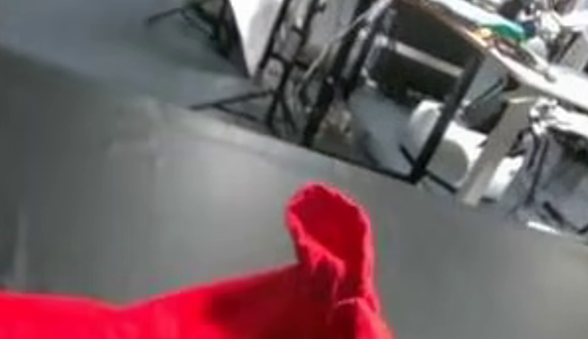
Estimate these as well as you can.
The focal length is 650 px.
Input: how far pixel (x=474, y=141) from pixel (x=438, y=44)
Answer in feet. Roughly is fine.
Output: 5
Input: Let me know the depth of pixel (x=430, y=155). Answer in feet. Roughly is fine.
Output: 9
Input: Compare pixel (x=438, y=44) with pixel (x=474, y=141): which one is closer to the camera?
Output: pixel (x=474, y=141)
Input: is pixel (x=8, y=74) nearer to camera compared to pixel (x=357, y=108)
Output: Yep
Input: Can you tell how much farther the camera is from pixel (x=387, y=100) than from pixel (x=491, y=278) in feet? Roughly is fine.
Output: 11
